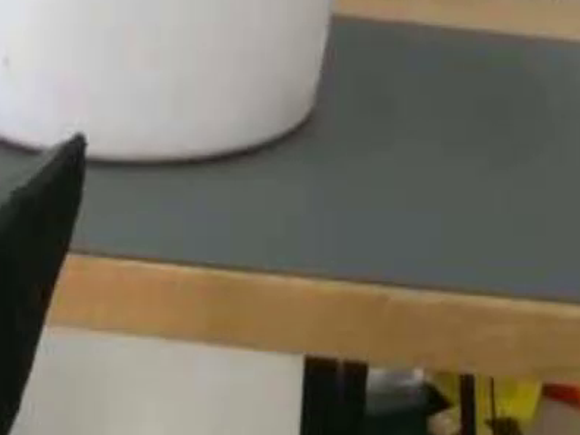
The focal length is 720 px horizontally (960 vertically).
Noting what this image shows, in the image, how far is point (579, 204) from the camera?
338 mm

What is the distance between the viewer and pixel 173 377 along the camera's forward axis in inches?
42.56

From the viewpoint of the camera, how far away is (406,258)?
0.932ft

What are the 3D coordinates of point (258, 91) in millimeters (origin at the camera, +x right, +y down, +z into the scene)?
(-15, -44, 333)

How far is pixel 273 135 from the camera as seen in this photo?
1.181 feet

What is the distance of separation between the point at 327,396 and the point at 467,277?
98.4 cm

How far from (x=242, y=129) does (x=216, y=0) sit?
5.5 cm

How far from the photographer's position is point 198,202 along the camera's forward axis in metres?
0.304

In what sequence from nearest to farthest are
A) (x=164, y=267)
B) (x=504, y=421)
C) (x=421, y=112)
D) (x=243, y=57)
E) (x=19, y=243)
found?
(x=19, y=243) → (x=164, y=267) → (x=243, y=57) → (x=421, y=112) → (x=504, y=421)

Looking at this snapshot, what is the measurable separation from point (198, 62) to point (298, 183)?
62mm

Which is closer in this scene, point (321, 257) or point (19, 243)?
point (19, 243)

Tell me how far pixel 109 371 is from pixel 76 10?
848 mm

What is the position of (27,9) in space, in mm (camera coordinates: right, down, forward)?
(-108, -64, 290)

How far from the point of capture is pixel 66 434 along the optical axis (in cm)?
111.0

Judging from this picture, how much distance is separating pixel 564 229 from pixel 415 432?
115.2 cm

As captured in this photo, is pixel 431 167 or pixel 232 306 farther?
pixel 431 167

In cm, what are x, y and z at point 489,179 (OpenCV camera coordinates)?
(9.9, -1.4, 35.2)

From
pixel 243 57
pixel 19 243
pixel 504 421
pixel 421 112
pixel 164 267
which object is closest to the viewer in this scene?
pixel 19 243

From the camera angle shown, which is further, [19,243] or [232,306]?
[232,306]

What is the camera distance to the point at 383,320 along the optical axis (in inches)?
10.60

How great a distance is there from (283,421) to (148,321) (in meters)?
0.847

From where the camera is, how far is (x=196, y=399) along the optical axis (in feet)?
3.576

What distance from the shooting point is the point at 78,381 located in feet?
3.567
